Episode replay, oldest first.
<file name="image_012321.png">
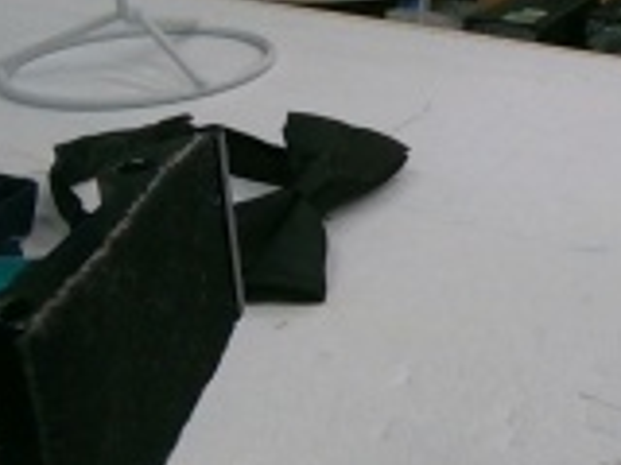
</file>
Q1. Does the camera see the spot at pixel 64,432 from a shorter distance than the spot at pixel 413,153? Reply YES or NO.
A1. YES

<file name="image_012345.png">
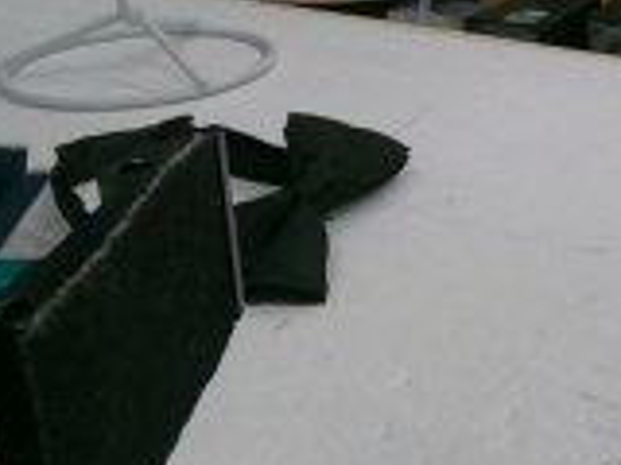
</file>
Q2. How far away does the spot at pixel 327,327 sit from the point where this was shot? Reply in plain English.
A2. About 23.7 cm.

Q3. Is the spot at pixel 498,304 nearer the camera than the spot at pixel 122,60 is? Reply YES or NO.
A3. YES

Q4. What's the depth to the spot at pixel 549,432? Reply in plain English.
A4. I'd say 19.1 cm.

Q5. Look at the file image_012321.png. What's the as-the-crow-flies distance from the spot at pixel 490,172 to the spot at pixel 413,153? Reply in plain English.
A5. I get 3.5 cm.

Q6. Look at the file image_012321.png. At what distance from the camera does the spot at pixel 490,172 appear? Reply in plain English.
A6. Roughly 31.6 cm from the viewpoint.

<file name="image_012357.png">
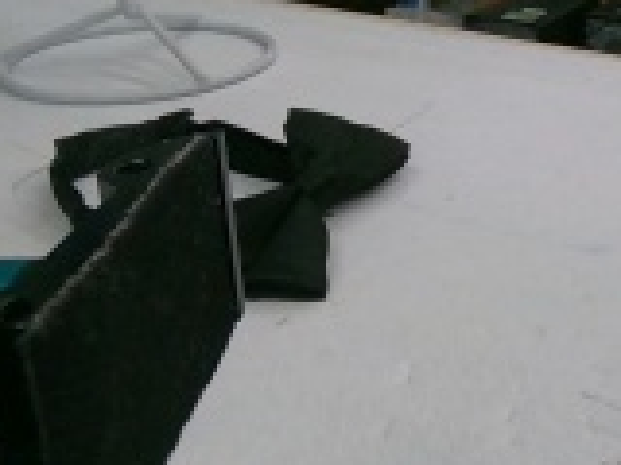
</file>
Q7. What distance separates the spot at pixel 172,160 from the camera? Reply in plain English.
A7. Close to 8.9 cm.

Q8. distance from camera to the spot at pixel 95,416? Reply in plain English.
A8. The spot at pixel 95,416 sits about 7.5 cm away.

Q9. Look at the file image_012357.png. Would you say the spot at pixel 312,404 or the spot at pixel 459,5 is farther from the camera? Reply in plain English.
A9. The spot at pixel 459,5, it's more distant.

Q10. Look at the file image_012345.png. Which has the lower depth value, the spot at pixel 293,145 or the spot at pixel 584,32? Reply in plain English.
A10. Looks like the spot at pixel 293,145.

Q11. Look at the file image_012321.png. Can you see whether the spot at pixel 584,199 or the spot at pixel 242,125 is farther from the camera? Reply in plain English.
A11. The spot at pixel 242,125 is further away.

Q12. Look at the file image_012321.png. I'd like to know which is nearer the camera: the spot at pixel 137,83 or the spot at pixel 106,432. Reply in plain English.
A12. The spot at pixel 106,432 is nearer.

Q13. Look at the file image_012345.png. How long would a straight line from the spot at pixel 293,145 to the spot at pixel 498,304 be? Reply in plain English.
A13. My estimate is 10.5 cm.

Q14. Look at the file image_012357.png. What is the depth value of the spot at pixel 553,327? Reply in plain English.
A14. The depth is 22.5 cm.

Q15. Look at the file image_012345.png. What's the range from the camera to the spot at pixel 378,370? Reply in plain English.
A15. Maybe 21.9 cm.

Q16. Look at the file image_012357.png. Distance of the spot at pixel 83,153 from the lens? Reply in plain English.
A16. I'd say 33.1 cm.

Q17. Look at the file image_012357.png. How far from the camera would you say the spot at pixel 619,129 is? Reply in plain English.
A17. Roughly 34.2 cm.

